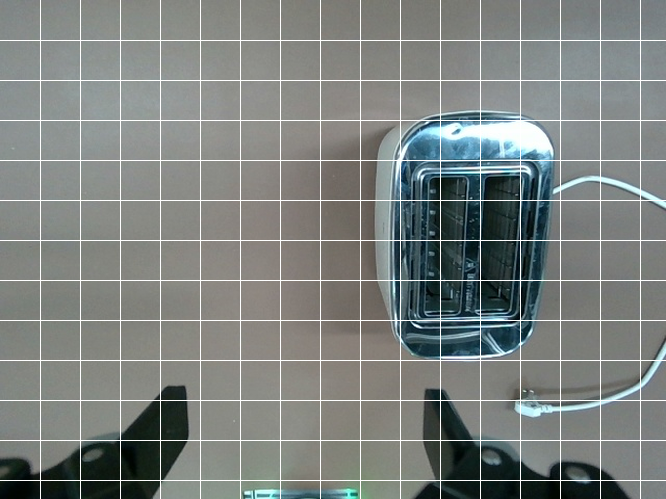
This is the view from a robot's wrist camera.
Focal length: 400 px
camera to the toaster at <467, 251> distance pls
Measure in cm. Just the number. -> 39.3
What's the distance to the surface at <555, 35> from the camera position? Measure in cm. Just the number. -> 50.4
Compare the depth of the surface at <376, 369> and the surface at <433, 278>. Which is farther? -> surface at <376, 369>
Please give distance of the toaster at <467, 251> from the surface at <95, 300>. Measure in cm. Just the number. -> 53.1
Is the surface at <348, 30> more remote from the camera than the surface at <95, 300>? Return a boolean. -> False
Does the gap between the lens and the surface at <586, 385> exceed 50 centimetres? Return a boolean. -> True
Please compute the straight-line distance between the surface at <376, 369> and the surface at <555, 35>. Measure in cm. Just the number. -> 52.0
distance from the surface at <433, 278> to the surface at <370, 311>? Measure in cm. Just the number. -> 14.9
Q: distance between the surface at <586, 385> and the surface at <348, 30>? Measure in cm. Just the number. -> 63.9
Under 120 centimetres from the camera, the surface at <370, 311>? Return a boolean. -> True
